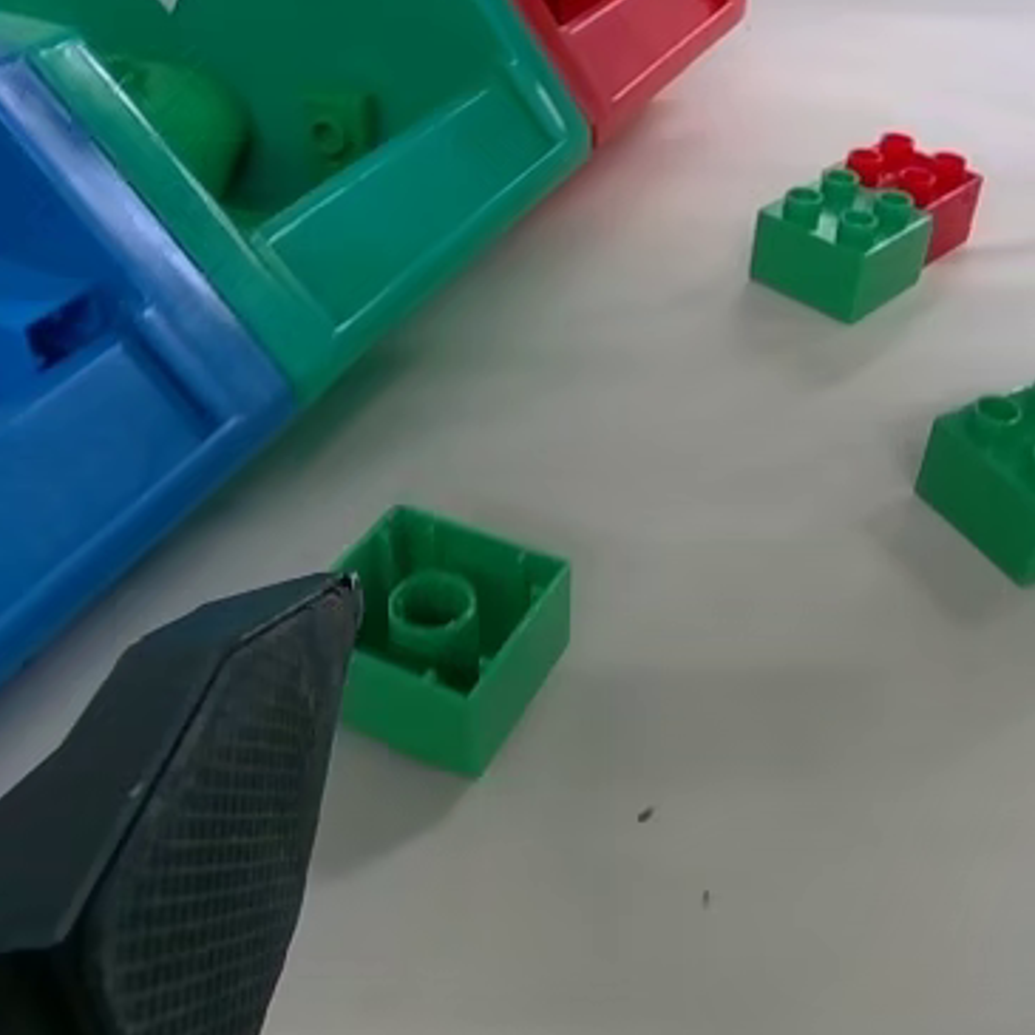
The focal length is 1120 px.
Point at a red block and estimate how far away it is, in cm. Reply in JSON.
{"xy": [940, 182], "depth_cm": 29.1}
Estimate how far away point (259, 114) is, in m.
0.288
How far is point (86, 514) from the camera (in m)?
0.154
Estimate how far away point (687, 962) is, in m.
0.150
